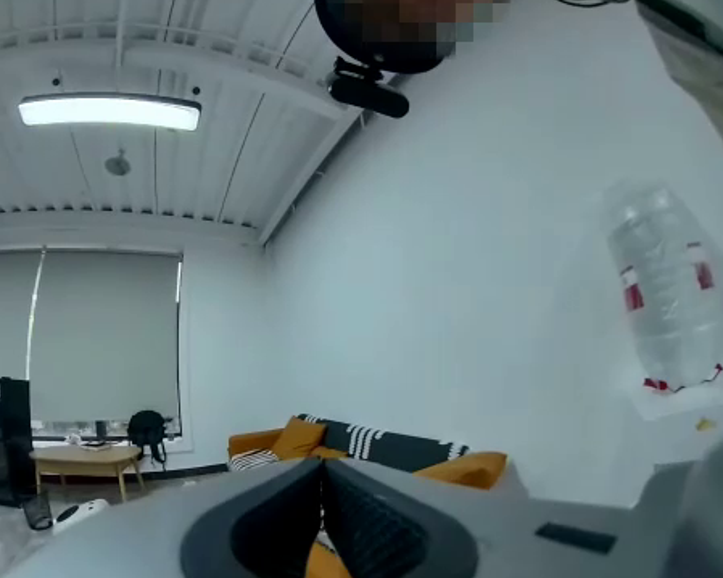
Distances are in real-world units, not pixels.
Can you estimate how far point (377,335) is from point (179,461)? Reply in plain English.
distance from point (179,461) to point (377,335) is roughly 261 centimeters

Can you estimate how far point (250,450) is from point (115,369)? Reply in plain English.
distance from point (115,369) to point (250,450) is roughly 191 centimeters

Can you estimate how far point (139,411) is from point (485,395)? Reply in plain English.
distance from point (485,395) to point (139,411) is roughly 324 centimeters

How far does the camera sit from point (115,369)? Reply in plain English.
In this image, the depth of point (115,369) is roughly 179 centimeters.

